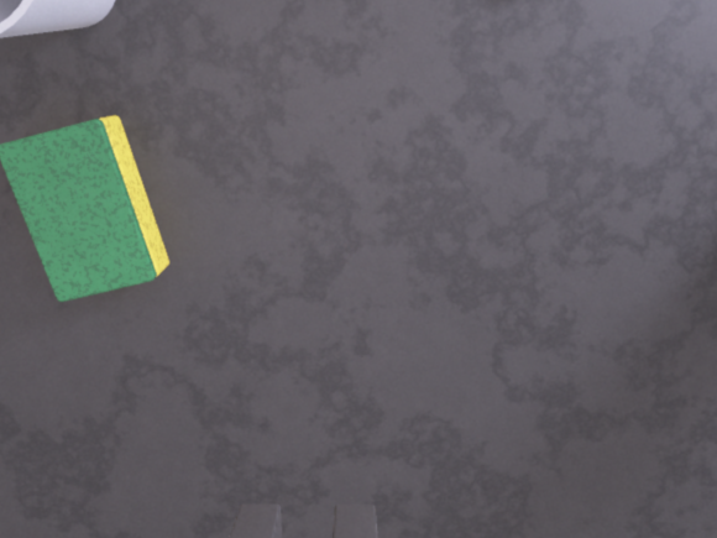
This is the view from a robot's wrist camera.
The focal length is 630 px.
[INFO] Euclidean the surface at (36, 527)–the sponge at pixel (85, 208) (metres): 0.249
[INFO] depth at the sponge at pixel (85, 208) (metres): 0.342
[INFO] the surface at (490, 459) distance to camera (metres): 0.423
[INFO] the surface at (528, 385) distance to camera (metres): 0.406
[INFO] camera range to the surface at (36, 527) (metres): 0.443
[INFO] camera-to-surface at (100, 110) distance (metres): 0.356
